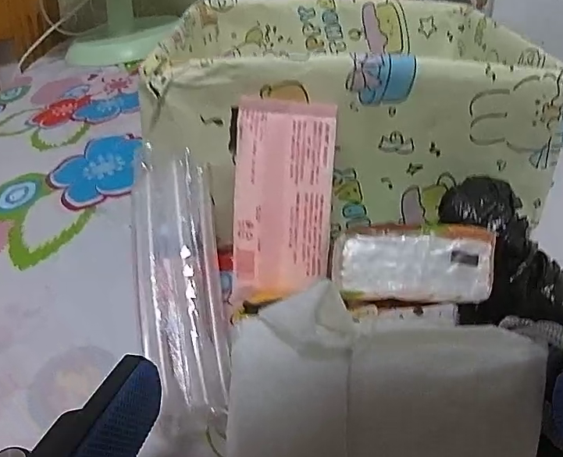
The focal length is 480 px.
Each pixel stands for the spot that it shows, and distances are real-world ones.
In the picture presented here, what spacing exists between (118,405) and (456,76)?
0.173m

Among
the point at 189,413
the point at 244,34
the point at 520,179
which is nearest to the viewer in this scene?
the point at 189,413

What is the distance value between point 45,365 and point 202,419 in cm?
9.2

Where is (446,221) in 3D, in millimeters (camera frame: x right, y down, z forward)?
(69, -3, 193)

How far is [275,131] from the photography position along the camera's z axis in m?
0.189

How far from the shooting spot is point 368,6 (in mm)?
304

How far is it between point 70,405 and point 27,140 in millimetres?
281

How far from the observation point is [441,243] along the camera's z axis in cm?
15.4

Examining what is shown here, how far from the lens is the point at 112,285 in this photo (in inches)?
9.08

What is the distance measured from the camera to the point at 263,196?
0.629 feet

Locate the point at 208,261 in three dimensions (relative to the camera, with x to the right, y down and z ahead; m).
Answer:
(-0.026, 0.012, 0.172)

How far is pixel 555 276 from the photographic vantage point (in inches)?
7.23

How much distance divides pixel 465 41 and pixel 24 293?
0.317m

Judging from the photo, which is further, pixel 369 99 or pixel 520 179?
pixel 520 179

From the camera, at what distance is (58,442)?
0.076 meters

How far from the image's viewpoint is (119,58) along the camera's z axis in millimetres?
525

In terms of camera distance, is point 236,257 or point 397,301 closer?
point 397,301

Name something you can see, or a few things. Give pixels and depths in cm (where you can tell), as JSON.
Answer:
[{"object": "small tissue packet", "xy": [414, 263], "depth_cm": 15.3}, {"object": "clear plastic bag", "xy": [179, 271]}, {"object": "white tissue pack", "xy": [383, 435], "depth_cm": 11.3}, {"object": "pale green cartoon-print box", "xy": [351, 84], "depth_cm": 18.7}, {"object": "pink box", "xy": [283, 193], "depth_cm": 19.1}]
